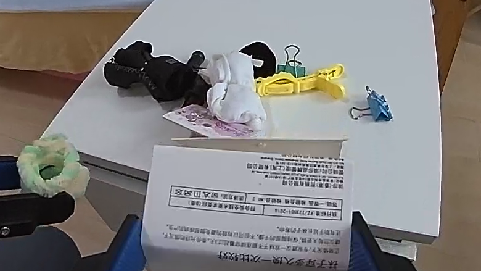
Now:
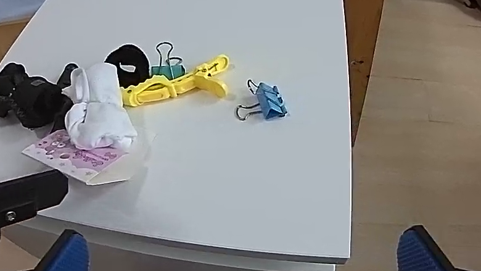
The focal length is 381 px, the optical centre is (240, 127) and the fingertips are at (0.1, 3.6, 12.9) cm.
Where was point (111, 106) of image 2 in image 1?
[249, 90]
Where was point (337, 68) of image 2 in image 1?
[429, 89]
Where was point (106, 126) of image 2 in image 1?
[245, 106]
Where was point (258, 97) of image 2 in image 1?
[369, 102]
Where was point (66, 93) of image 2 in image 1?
[203, 74]
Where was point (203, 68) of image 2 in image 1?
[324, 72]
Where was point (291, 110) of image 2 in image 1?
[395, 117]
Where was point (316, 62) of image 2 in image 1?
[413, 81]
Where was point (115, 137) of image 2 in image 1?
[252, 115]
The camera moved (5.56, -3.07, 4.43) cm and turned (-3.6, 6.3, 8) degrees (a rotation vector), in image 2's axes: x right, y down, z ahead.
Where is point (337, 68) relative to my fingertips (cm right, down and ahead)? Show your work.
Match in image 1: (429, 89)
Lens distortion: too large to triangulate
Depth by eye ≈ 28.4 cm
Right of the camera ≈ 7.4 cm
Down from the camera ≈ -4.5 cm
Offset = (right, down, depth) - fingertips = (7.4, -4.5, 28.4) - (0.1, 3.6, 12.9) = (7.3, -8.1, 15.5) cm
Between the fingers? no
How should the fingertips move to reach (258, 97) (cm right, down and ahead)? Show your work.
Match in image 1: (369, 102)
Lens distortion: too large to triangulate
Depth by eye ≈ 26.6 cm
Right of the camera = (x - centre x) × depth / focal length = (258 - 240) × 26.6 / 381 = 1.3 cm
Down from the camera = (y - centre y) × depth / focal length = (97 - 127) × 26.6 / 381 = -2.1 cm
Offset = (right, down, depth) - fingertips = (1.3, -2.1, 26.6) - (0.1, 3.6, 12.9) = (1.2, -5.7, 13.7) cm
Between the fingers? no
